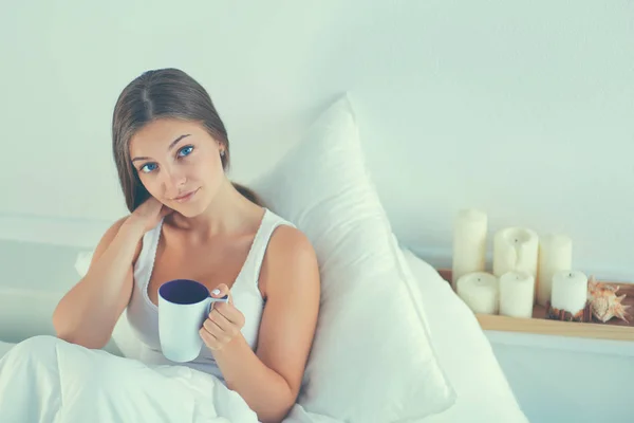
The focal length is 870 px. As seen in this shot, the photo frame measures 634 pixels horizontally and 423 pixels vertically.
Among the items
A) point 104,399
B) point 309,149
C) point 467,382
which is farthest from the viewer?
point 309,149

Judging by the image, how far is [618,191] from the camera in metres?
1.71

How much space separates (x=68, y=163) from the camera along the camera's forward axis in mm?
1951

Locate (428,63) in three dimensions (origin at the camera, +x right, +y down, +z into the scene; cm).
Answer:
(22, -29, 169)

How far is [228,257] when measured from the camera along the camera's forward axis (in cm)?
146

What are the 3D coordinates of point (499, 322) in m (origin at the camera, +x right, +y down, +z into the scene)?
(0.35, 0.21, 1.69)

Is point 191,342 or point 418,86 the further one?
point 418,86

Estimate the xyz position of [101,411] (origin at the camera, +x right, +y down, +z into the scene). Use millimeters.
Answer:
(-289, 269, 1171)

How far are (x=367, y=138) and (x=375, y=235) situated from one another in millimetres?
342

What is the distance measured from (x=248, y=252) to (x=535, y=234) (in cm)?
61

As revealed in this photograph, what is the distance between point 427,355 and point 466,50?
64cm

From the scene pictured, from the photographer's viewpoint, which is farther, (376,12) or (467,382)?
(376,12)

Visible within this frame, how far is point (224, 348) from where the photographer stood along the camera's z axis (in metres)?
1.27

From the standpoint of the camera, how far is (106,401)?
1.18m

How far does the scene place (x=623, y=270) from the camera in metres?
1.77

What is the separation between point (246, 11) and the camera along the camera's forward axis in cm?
173

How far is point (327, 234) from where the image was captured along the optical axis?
1523 millimetres

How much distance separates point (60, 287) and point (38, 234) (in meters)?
0.18

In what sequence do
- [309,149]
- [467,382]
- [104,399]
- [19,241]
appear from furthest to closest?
[19,241]
[309,149]
[467,382]
[104,399]

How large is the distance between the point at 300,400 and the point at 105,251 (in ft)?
1.38

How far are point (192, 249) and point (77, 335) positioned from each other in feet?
0.78

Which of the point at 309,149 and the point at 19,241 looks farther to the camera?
the point at 19,241

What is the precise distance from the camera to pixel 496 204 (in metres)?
1.78
